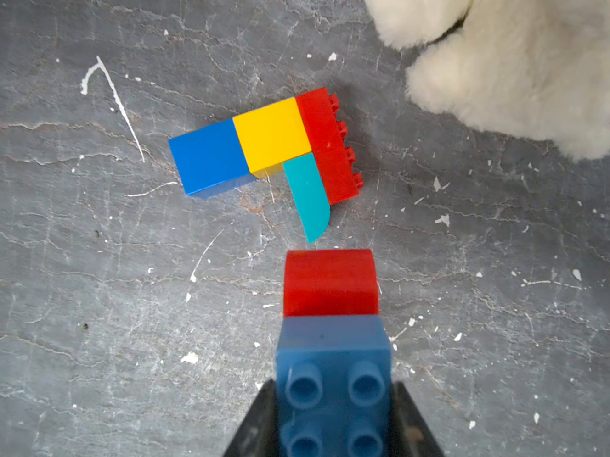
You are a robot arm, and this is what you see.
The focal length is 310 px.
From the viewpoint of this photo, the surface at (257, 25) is twenty-one centimetres away.
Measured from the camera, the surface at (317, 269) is ten centimetres away.
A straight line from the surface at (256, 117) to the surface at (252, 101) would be four centimetres long.
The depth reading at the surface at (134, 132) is twenty-one centimetres.
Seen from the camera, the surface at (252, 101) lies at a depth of twenty-one centimetres.
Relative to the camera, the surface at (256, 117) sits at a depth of eighteen centimetres.
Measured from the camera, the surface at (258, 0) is twenty-one centimetres away.
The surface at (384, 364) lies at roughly eight centimetres from the camera.
